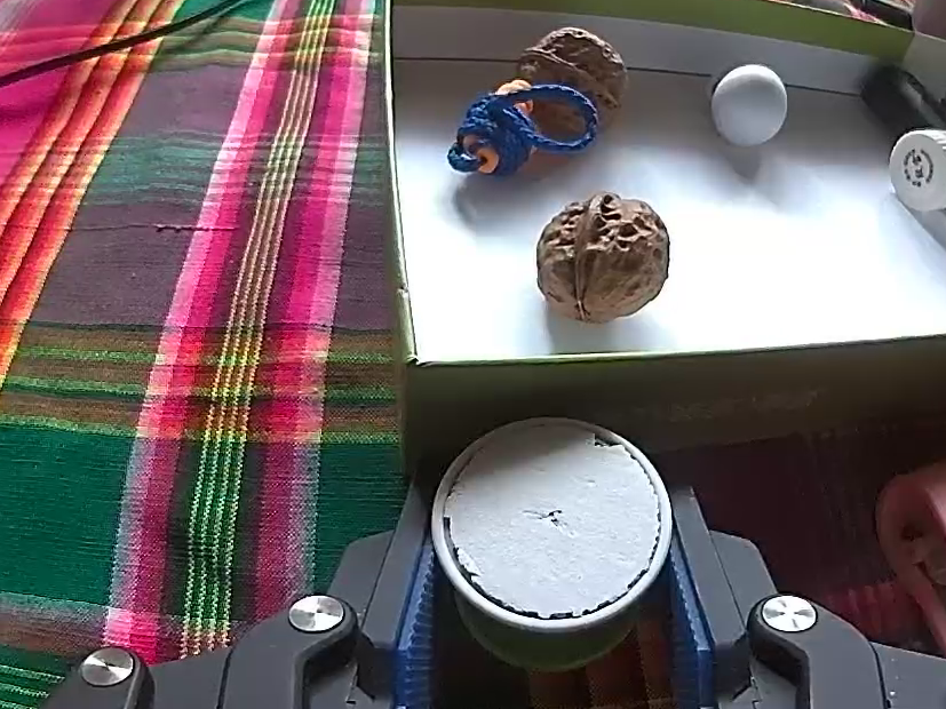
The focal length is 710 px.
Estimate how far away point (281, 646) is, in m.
0.071
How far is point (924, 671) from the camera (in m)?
0.068
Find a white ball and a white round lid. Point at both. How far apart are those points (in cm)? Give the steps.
White ball: pixel (749, 103), depth ~ 20.4 cm
White round lid: pixel (551, 516), depth ~ 9.6 cm
Difference in the image plane ~ 10.9 cm
Depth difference = 20.4 - 9.6 = 10.8 cm
Total distance = sqrt(difference in the image plane**2 + depth difference**2) = sqrt(10.9**2 + 10.8**2) = 15.3 cm
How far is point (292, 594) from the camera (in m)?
0.110
